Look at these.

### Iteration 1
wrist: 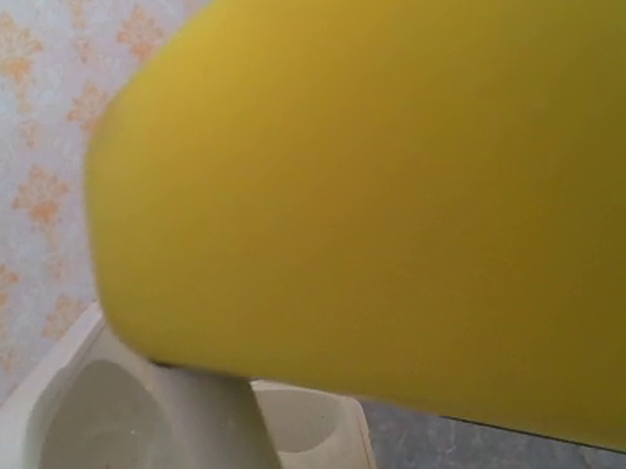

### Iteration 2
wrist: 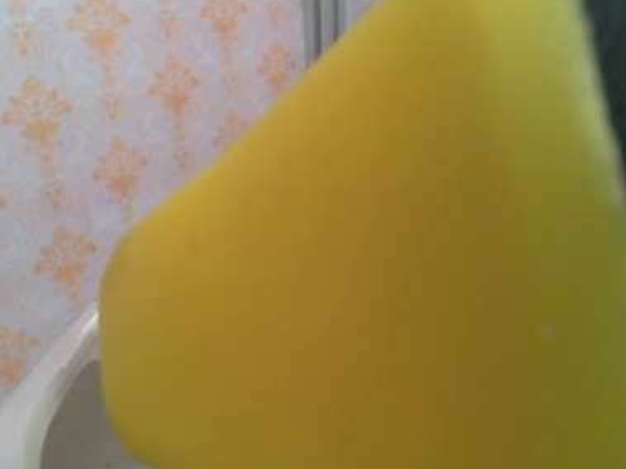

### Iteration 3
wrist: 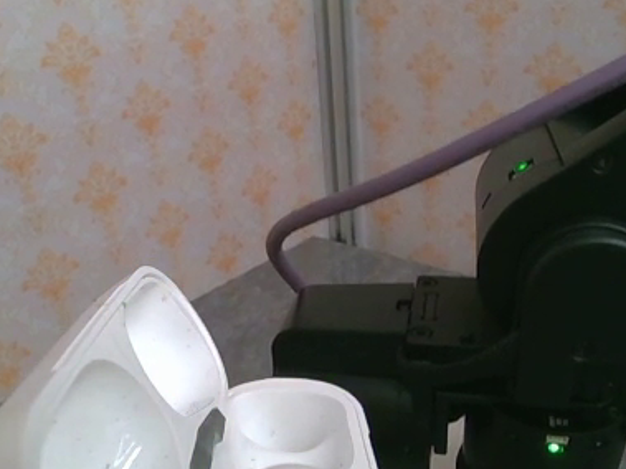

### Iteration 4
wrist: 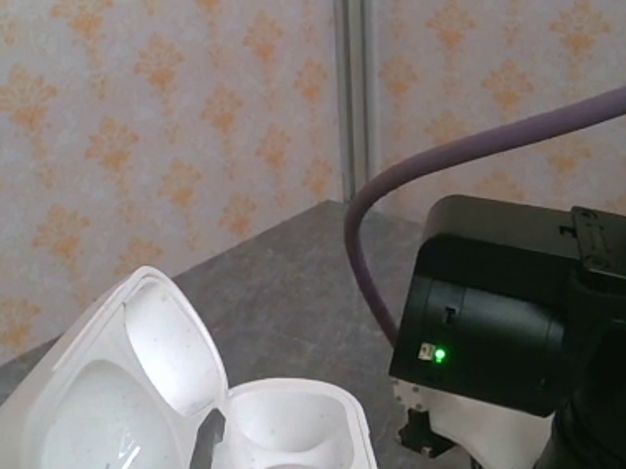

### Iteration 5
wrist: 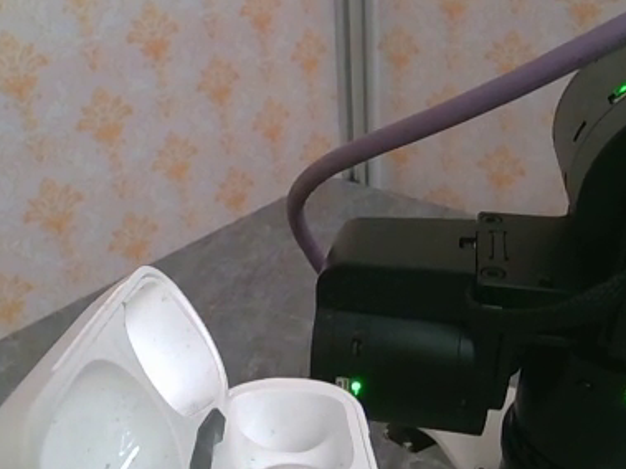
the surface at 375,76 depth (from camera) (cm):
83
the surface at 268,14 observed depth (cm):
73
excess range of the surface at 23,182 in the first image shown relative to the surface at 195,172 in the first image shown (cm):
52
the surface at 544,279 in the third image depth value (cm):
17
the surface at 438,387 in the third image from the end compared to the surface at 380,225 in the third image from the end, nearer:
surface at 438,387 in the third image from the end
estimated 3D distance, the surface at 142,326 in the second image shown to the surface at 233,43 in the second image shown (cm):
65
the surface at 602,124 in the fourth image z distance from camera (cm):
68
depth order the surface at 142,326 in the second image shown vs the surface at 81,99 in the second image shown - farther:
surface at 81,99 in the second image shown
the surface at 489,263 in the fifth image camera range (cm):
20
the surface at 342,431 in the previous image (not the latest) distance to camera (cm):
9
